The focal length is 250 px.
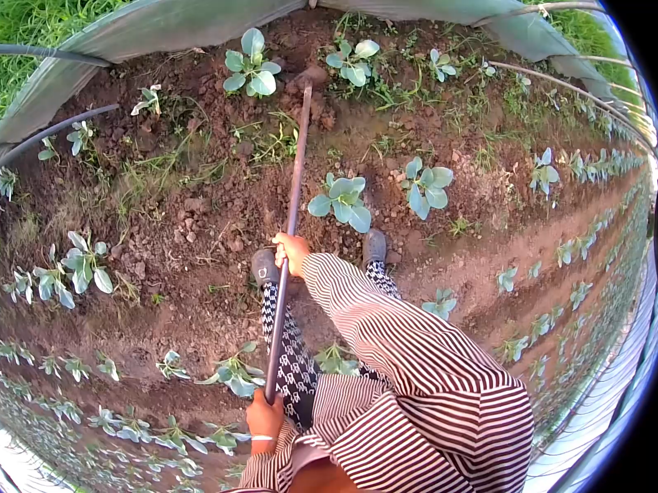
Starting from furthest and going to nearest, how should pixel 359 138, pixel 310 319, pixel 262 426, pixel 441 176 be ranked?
pixel 310 319 > pixel 359 138 > pixel 441 176 > pixel 262 426

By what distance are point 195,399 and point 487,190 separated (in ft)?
6.54

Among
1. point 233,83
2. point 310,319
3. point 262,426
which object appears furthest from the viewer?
point 310,319

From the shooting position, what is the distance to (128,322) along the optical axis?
96.0 cm

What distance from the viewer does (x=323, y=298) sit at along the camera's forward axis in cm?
45.6

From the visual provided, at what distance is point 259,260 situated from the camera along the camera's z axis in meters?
1.02

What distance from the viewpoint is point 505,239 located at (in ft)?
4.01

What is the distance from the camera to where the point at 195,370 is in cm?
105.1

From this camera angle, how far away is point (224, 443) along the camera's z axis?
1.02 m

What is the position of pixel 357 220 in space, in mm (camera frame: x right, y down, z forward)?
(106, -96, 945)

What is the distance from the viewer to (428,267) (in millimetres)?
1184

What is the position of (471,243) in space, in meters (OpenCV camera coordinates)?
(0.785, -0.006, 1.218)

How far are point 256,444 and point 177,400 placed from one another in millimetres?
1211

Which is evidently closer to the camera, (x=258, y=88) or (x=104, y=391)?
(x=258, y=88)

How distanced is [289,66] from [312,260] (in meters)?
0.80

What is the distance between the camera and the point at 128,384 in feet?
3.34

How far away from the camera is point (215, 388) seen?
1.15 m

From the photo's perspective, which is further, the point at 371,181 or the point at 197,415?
the point at 197,415

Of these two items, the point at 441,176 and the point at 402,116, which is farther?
the point at 402,116

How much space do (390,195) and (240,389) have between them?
1.09 metres

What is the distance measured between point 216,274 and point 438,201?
995 millimetres

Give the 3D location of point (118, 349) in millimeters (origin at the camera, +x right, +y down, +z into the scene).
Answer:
(-1089, 583, 907)

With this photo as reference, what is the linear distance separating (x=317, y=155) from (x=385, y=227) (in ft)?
1.38
